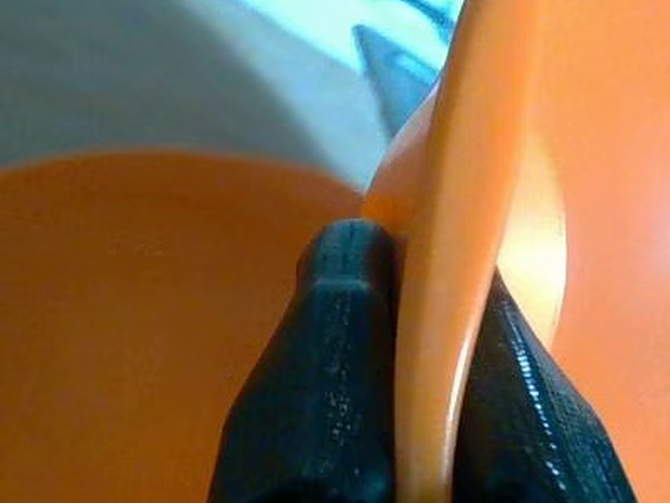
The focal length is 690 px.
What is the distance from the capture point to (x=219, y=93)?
0.893 ft

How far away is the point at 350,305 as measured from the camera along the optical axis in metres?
0.068

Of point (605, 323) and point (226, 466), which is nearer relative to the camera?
point (226, 466)

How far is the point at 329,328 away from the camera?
0.065 meters

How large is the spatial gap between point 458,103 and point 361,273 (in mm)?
21

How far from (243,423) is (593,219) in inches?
5.39

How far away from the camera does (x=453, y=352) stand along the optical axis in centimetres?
6.3

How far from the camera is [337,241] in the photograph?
80mm

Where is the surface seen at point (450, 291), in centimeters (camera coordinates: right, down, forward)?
(1.1, 0.4, 6.4)

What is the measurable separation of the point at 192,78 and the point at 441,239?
8.80 inches

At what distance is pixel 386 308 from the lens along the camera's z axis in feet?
0.227

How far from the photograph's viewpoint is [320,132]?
308 millimetres

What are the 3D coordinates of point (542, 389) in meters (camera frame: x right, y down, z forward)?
(0.019, 0.012, 0.062)

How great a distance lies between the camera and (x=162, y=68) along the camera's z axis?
256 millimetres

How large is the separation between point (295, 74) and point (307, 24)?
0.058 metres

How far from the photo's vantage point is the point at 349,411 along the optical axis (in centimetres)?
5.9

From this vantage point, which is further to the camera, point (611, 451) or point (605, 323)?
point (605, 323)

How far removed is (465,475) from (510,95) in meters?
0.034

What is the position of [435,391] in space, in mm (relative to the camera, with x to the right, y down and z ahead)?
(9, 12, 62)

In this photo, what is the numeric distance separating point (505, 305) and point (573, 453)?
1.5cm
